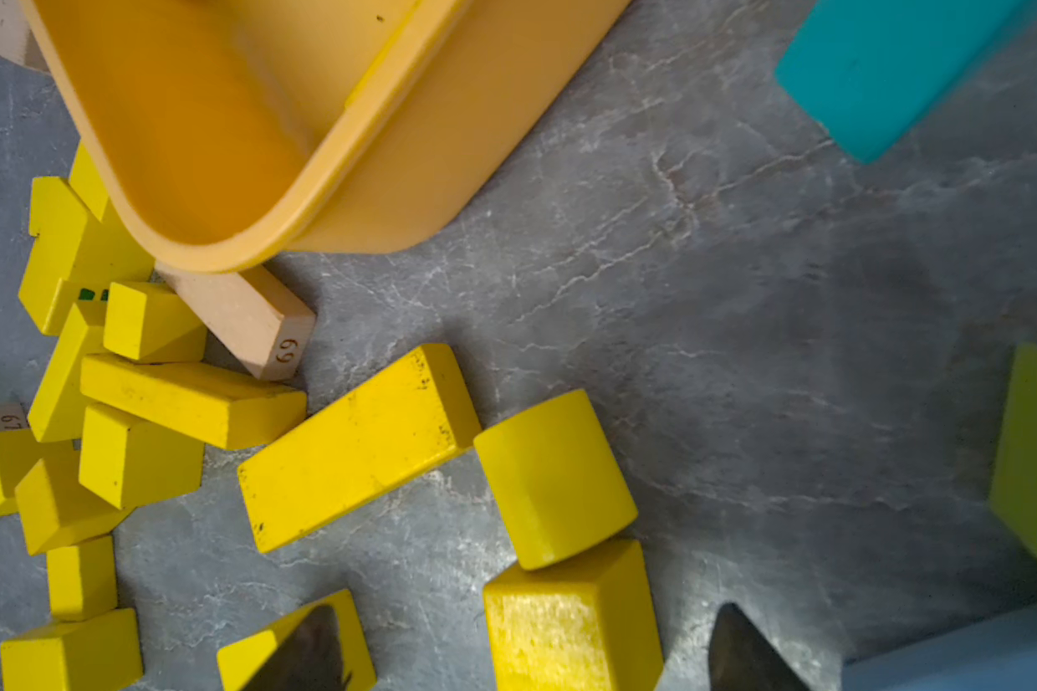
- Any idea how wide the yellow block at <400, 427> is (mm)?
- about 29mm
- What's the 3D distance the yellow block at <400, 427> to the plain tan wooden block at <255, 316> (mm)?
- about 70mm
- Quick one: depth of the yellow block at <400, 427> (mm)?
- about 159mm
